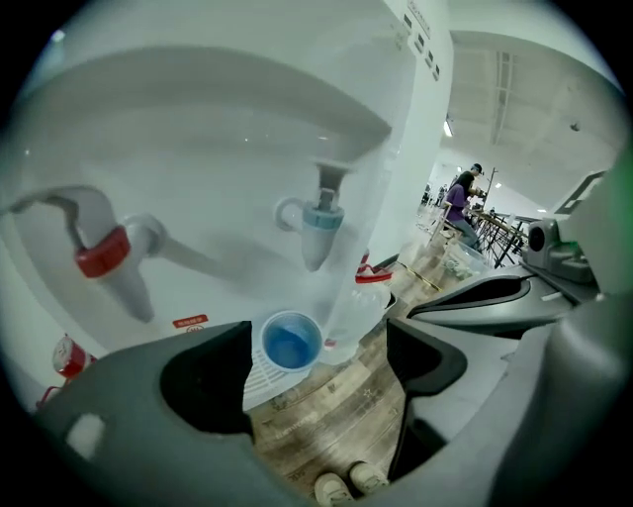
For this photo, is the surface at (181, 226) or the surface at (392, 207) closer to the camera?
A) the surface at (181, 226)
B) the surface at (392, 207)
A)
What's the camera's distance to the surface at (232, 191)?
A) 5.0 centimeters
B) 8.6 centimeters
B)
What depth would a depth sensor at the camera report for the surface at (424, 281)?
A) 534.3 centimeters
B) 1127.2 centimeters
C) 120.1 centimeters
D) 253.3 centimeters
C)
